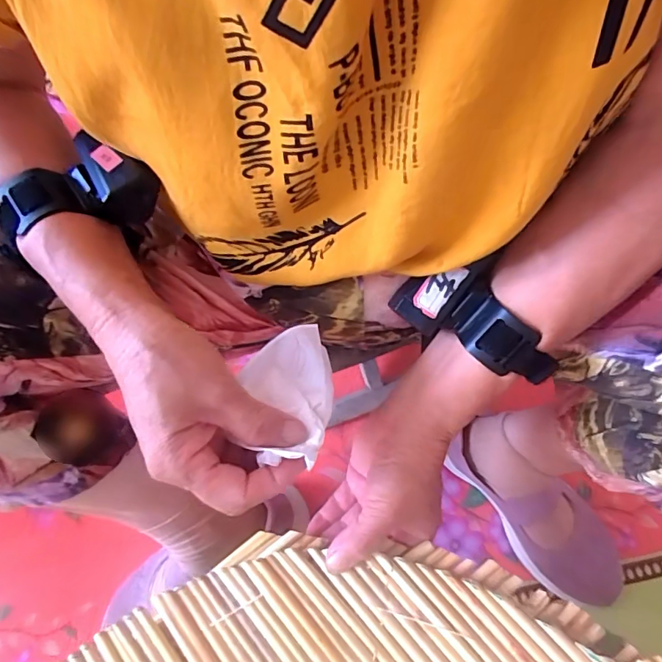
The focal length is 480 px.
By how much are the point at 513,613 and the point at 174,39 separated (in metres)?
0.380

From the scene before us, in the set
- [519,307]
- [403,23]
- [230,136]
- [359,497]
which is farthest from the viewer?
[359,497]

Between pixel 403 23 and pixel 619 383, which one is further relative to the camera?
pixel 619 383

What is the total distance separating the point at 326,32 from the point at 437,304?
0.577 ft

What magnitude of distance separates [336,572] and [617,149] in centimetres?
31.8

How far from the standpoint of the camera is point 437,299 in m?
0.308

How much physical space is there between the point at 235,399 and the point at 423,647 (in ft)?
0.695

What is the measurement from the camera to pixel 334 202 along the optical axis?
0.273m

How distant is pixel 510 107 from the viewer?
0.193 m

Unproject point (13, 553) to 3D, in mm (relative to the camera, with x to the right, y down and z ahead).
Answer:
(-376, 264, 559)

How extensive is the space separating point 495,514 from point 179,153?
52.6 cm

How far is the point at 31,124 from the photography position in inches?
12.64

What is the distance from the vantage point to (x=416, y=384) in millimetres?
335

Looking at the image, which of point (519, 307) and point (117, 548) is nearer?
point (519, 307)

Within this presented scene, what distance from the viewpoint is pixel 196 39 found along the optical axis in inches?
8.06

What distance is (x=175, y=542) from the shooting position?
0.447m

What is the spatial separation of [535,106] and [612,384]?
20.9 cm

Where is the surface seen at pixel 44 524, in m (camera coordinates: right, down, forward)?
(-0.345, 0.233, 0.568)

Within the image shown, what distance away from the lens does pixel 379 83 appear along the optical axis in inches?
8.33

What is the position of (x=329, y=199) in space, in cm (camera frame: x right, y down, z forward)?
(-0.1, -7.5, 27.2)

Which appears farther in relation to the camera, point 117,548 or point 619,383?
point 117,548

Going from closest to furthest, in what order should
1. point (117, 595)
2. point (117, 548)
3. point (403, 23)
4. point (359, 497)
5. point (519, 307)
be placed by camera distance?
point (403, 23) → point (519, 307) → point (359, 497) → point (117, 595) → point (117, 548)

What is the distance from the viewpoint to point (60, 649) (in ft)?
1.678
